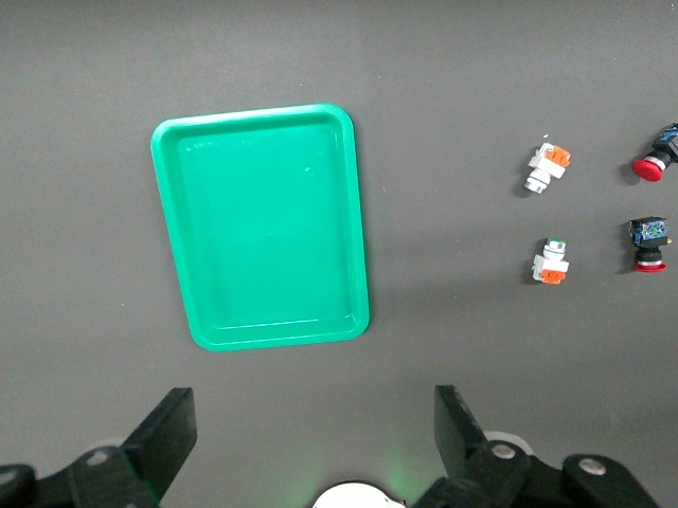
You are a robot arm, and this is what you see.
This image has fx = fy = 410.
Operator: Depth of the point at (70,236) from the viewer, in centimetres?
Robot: Approximately 59.1 cm.
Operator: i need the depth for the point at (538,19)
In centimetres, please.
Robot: Approximately 51.9 cm.
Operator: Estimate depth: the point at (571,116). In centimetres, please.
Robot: Approximately 55.2 cm.
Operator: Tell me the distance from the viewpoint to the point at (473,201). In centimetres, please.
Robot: Approximately 58.3 cm.
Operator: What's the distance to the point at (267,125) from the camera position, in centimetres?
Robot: Approximately 54.3 cm.
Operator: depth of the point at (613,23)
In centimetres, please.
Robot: Approximately 52.1 cm.
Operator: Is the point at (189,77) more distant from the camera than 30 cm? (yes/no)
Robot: Yes.
